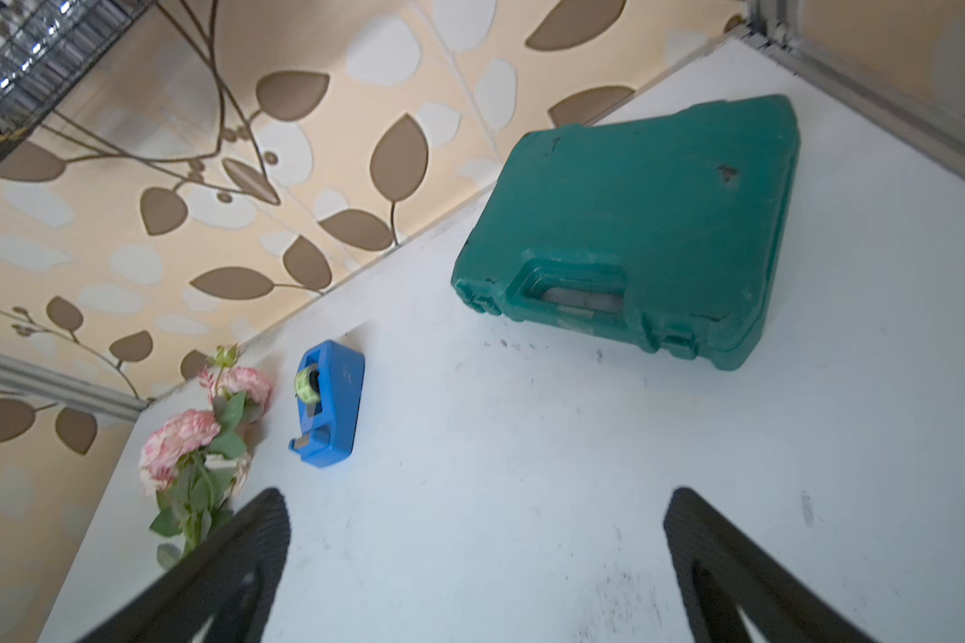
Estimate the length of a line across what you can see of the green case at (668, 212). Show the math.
Physical span ≈ 23.6 cm
Edges: (501, 172), (780, 239)
Span in pixels = √((780 − 501)² + (239 − 172)²) = 287 px
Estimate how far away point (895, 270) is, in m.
0.23
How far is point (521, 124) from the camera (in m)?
0.47
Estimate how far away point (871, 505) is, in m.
0.19
